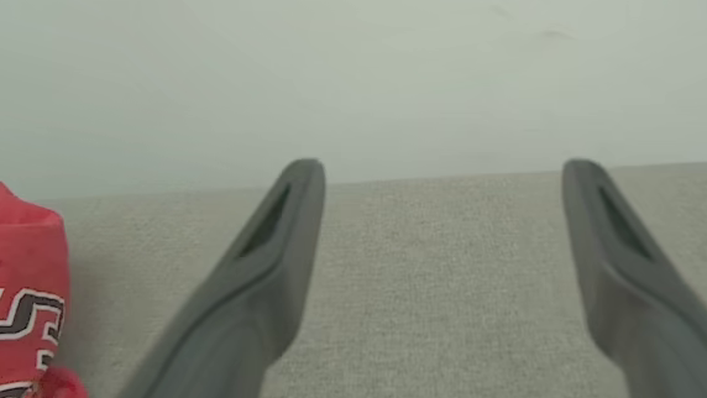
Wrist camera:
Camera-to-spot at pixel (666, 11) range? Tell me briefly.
The depth is 53.1cm.
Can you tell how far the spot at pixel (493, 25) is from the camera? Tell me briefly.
Looks like 55.9cm.
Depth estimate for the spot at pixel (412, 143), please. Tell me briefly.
Close to 63.1cm.
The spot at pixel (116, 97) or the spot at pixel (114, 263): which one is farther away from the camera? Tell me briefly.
The spot at pixel (116, 97), it's more distant.
